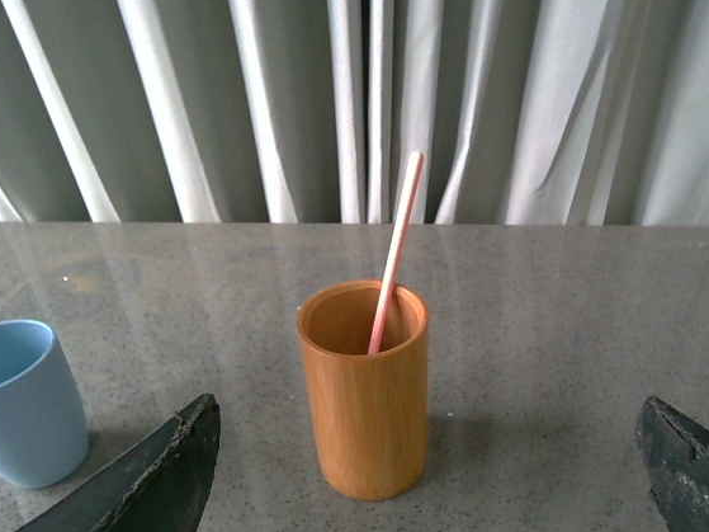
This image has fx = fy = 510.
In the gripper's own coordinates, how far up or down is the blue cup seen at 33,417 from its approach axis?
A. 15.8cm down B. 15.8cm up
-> A.
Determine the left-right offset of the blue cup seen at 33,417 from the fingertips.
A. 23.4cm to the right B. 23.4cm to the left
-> B.
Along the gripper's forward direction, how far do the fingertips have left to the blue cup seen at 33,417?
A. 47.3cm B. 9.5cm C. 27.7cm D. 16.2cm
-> D.
